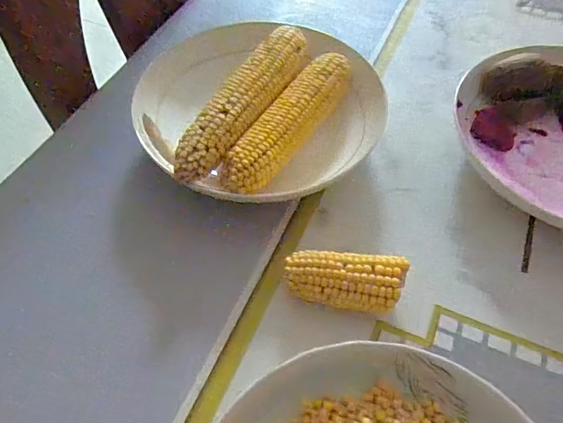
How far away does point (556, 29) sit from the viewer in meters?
0.50

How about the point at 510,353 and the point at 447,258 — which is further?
the point at 447,258

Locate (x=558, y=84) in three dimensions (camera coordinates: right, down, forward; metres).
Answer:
(0.236, -0.108, 0.383)

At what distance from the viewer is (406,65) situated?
0.46 m

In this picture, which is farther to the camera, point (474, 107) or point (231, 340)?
point (474, 107)

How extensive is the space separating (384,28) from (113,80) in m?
0.30

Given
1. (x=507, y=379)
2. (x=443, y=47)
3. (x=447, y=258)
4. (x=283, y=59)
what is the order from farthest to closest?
(x=443, y=47) → (x=283, y=59) → (x=447, y=258) → (x=507, y=379)

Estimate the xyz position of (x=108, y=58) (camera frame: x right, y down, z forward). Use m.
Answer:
(-0.182, -0.160, 0.471)

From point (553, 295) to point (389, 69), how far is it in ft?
0.85

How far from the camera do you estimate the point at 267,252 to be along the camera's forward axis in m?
0.34

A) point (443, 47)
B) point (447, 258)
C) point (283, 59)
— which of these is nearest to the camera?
point (447, 258)

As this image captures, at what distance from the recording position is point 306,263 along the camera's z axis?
296mm

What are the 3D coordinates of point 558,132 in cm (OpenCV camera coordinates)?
(24.0, -6.8, 38.9)

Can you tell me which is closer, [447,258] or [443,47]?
[447,258]

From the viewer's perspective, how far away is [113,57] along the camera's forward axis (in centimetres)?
47.9

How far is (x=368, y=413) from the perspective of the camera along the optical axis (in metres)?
0.25

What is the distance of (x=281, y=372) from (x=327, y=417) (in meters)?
0.04

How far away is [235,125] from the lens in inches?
13.31

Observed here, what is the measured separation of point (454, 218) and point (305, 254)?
133 mm

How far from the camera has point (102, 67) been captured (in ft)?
1.51

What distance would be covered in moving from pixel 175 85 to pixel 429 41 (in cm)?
27.5

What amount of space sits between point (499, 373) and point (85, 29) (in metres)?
0.46

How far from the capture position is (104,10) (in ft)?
1.53
